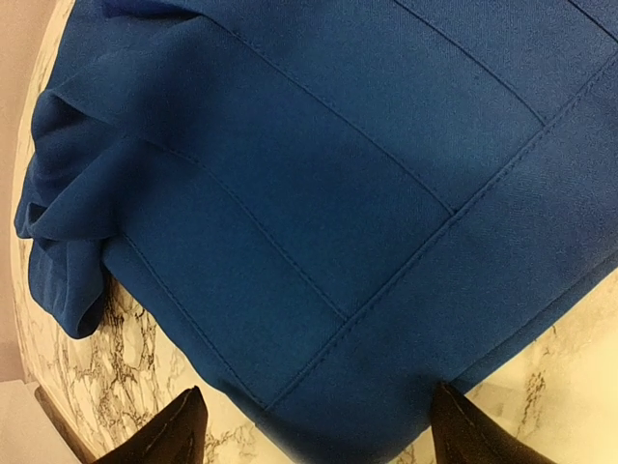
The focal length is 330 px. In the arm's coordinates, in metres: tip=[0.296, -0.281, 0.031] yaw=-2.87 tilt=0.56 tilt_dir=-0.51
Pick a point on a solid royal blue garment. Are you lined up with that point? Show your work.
Solid royal blue garment: pixel (352, 198)
Going straight down, the gripper lands at: (331, 392)
Error right in the image ≈ 0.007 m
Error up in the image ≈ 0.065 m
Image right, in the arm's axes = (cos(yaw), sin(yaw)) = (cos(-2.87), sin(-2.87)) = (-0.963, -0.268)
Image up, in the arm's axes = (-sin(yaw), cos(yaw)) = (0.268, -0.963)
Move = error right × image right + error up × image up = 0.007 × (-0.963, -0.268) + 0.065 × (0.268, -0.963) = (0.011, -0.064) m
Goal = tip + move = (0.296, -0.281) + (0.011, -0.064) = (0.307, -0.345) m
Distance to move = √(0.011² + (-0.064)²) = 0.065 m
Lined up (within 0.02 m)? 0.065 ≥ 0.02, so no
